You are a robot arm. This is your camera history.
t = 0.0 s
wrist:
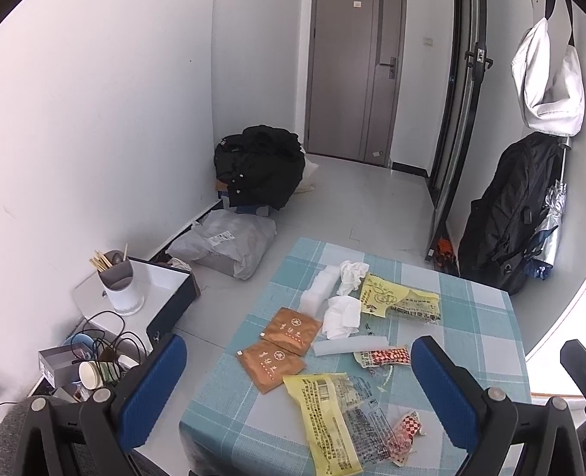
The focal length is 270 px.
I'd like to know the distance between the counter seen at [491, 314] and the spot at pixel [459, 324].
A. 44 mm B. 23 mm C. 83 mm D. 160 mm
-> C
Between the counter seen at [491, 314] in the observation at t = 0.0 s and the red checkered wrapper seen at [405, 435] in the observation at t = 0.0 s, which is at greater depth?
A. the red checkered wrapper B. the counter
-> B
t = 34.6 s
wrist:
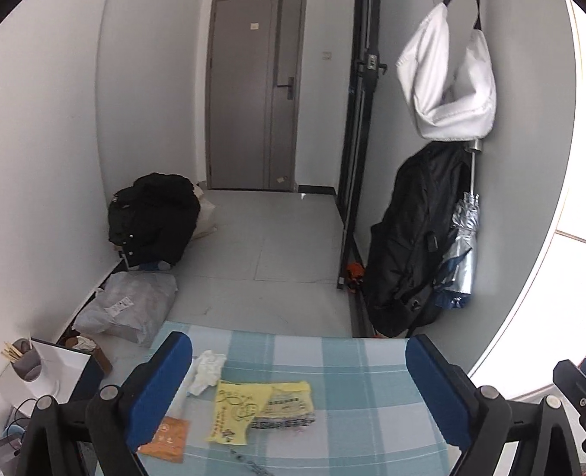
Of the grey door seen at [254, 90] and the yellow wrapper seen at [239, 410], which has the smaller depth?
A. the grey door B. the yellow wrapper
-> B
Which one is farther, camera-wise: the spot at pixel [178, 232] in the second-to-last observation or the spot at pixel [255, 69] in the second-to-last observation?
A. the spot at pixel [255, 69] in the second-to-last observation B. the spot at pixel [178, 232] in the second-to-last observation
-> A
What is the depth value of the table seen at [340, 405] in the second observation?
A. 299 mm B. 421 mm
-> A
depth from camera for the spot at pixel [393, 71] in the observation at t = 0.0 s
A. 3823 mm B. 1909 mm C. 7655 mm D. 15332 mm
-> B
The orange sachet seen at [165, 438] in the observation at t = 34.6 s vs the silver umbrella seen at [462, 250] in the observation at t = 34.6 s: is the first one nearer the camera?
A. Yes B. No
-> A
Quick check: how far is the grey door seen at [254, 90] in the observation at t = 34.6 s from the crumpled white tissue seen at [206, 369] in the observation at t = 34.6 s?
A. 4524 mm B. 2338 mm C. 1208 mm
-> B
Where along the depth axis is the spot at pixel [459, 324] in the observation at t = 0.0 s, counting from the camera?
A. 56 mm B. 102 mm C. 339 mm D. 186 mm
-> C
